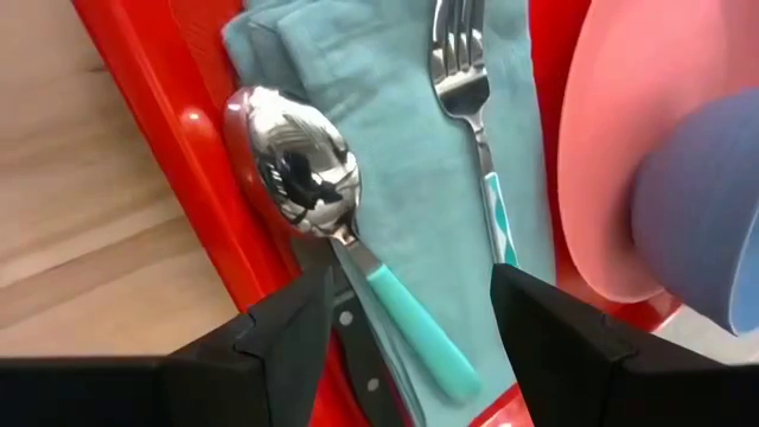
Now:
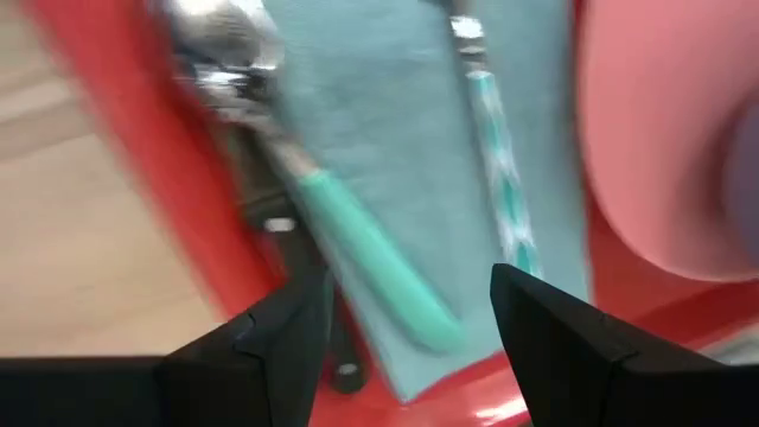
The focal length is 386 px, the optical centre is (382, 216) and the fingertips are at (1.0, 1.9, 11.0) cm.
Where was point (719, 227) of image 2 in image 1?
[628, 258]
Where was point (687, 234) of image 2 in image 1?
[612, 266]
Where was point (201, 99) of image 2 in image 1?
[285, 211]
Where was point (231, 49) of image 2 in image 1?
[308, 161]
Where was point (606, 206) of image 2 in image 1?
[569, 249]
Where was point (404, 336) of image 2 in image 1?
[439, 393]
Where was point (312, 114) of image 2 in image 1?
[374, 219]
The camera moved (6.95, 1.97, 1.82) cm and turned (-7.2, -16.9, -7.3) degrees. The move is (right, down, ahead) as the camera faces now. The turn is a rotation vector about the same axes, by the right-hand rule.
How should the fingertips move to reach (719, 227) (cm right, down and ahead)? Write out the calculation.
Same point in image 1: (628, 258)
Lens distortion: small
Corrected for the turn = (628, 258) rotated by (7.2, 16.9, 7.3) degrees = (820, 262)
Disparity in x = 820 - 719 = 101 px
Pixels from centre = 820 - 382 = 438 px
Depth = (focal length × move right - pixels from centre × move ahead) / disparity = (386 × 6.95 - 438 × 1.82) / 101 = (2682.7 - 797.16) / 101 = 1885.54 / 101 = 18.7 cm
Right of the camera ≈ 16.6 cm
Down from the camera ≈ 0.5 cm
From the fingertips = (right, down, depth) - fingertips = (16.6, 0.5, 18.7) - (1.0, 1.9, 11.0) = (15.6, -1.4, 7.7) cm
If I closed now, would that point be between the fingertips? no
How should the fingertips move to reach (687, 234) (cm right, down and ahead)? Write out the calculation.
Same point in image 1: (612, 266)
Lens distortion: small
Corrected for the turn = (612, 266) rotated by (7.2, 16.9, 7.3) degrees = (792, 268)
Disparity in x = 792 - 687 = 105 px
Pixels from centre = 792 - 382 = 410 px
Depth = (focal length × move right - pixels from centre × move ahead) / disparity = (386 × 6.95 - 410 × 1.82) / 105 = (2682.7 - 746.2) / 105 = 1936.5 / 105 = 18.4 cm
Right of the camera ≈ 14.8 cm
Down from the camera ≈ 0.8 cm
From the fingertips = (right, down, depth) - fingertips = (14.8, 0.8, 18.4) - (1.0, 1.9, 11.0) = (13.8, -1.1, 7.4) cm
If I closed now, would that point be between the fingertips? no
